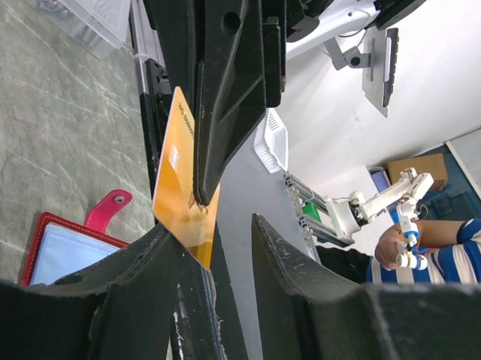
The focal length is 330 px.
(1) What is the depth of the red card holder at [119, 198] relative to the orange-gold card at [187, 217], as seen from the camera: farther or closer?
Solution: farther
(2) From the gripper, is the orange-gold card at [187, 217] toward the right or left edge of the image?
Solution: left
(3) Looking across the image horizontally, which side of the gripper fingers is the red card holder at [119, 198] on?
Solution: left
